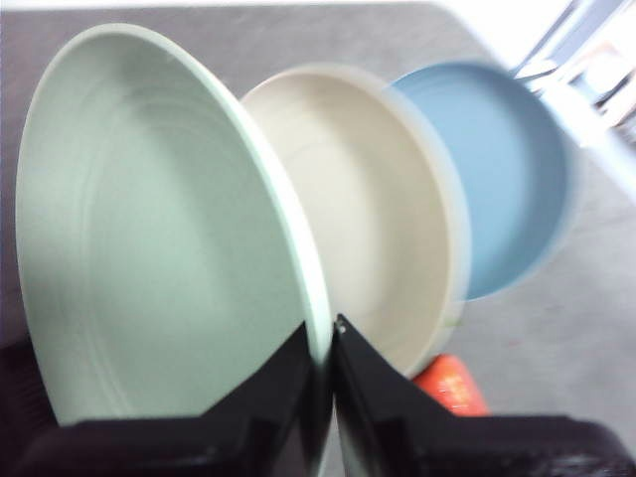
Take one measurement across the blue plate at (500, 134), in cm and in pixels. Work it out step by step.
Real span ≈ 17.3 cm
Edge pixels: (460, 63), (533, 265)
Apparent span = √((533 - 460)² + (265 - 63)²) = 215 px
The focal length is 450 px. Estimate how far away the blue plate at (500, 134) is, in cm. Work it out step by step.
Distance = focal length · real span / apparent span = 450 · 17.3 / 215 = 36.2 cm
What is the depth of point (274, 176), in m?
0.105
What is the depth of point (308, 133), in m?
0.277
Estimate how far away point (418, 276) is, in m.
0.240
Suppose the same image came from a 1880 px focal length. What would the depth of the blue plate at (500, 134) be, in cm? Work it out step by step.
Distance = focal length · real span / apparent span = 1880 · 17.3 / 215 = 151.3 cm
